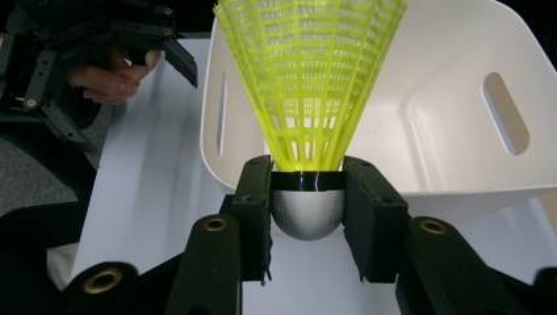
Operator: How far away from the viewer does the neon-yellow plastic shuttlecock seen at <309, 84> sit in millimetres? A rough figure will do. Tell me briefly.
Robot: About 86 millimeters from the camera.
Operator: How far away from the viewer does pixel <45, 187> sit in millimetres? A rough figure will do. Tell me briefly.
Robot: About 968 millimeters from the camera.
Operator: How far away from the viewer does pixel <264, 72> sit in millimetres? A rough figure will do. Tell me briefly.
Robot: About 88 millimeters from the camera.
Operator: How far away from the viewer does pixel <477, 232> sit in millimetres? A rough figure will do. Tell me briefly.
Robot: About 305 millimeters from the camera.
Operator: How far away from the viewer does pixel <348, 112> sit in millimetres? A rough figure will do. Tell me briefly.
Robot: About 92 millimeters from the camera.
